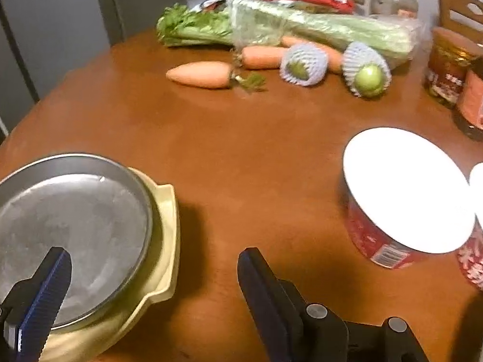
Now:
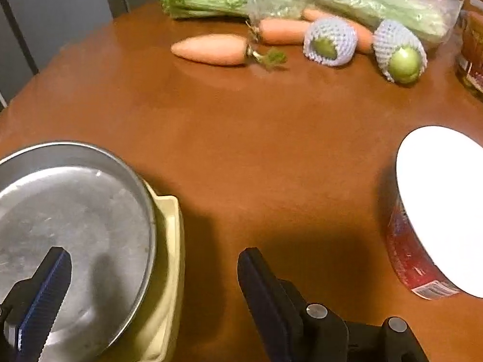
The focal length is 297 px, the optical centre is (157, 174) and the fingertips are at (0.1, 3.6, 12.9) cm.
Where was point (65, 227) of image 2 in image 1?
[76, 219]
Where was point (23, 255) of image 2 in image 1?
[41, 242]
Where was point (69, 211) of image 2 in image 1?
[78, 207]
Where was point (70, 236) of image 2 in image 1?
[80, 225]
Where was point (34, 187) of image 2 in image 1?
[47, 190]
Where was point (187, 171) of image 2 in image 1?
[178, 174]
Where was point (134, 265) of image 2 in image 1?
[132, 243]
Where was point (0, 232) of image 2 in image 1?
[18, 225]
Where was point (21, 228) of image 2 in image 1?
[38, 222]
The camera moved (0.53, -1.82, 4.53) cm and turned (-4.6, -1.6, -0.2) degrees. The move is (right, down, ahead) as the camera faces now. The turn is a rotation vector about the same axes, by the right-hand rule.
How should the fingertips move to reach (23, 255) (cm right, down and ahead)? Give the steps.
Same point in image 1: (41, 242)
Lens distortion: too large to triangulate
Depth by eye ~ 15.3 cm
Right of the camera ~ -7.7 cm
Down from the camera ~ 4.6 cm
From the fingertips = (right, down, depth) - fingertips = (-7.7, 4.6, 15.3) - (0.1, 3.6, 12.9) = (-7.8, 1.0, 2.4) cm
Is that point where the fingertips would close? no
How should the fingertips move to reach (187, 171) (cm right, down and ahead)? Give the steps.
Same point in image 1: (178, 174)
Lens distortion: small
Corrected for the turn = (178, 174) rotated by (4.6, 1.6, 0.2) degrees = (186, 150)
Disparity in y = 150 - 171 = -21 px
Pixels from centre = 150 - 174 = -24 px
Depth = (focal length * move down - pixels from centre * move ahead) / disparity = (297 * (-1.82) - (-24) * 4.53) / (-21) = (-540.54 - (-108.72)) / (-21) = -431.82 / (-21) = 20.6 cm
Right of the camera = (x - centre x) * depth / focal length = (187 - 157) * 20.6 / 297 = 2.1 cm
Down from the camera = (y - centre y) * depth / focal length = (171 - 174) * 20.6 / 297 = -0.2 cm
From the fingertips = (right, down, depth) - fingertips = (2.1, -0.2, 20.6) - (0.1, 3.6, 12.9) = (2.0, -3.8, 7.7) cm
Is that point where the fingertips would close? no
